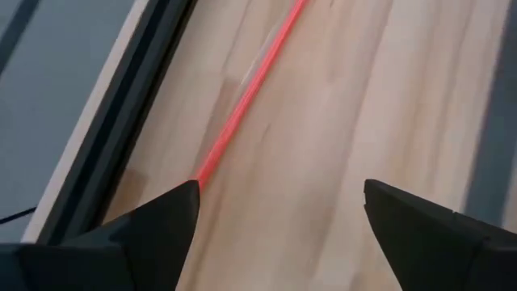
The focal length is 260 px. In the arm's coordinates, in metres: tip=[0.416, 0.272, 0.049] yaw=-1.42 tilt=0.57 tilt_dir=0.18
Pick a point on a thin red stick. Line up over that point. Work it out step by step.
Thin red stick: at (211, 162)
Going straight down, the gripper lands at: (279, 197)
Offset right in the image ≈ -0.041 m
Offset up in the image ≈ 0.020 m
Image right, in the arm's axes = (cos(yaw), sin(yaw)) = (cos(-1.42), sin(-1.42)) = (0.150, -0.989)
Image up, in the arm's axes = (-sin(yaw), cos(yaw)) = (0.989, 0.150)
Move = offset right * image right + offset up * image up = -0.041 * (0.150, -0.989) + 0.020 * (0.989, 0.150) = (0.014, 0.044) m
Goal = tip + move = (0.416, 0.272) + (0.014, 0.044) = (0.430, 0.316) m
Length of the move = sqrt(0.014^2 + 0.044^2) = 0.046 m
Lined up before the move (within 0.02 m)? 0.046 >= 0.02, so no
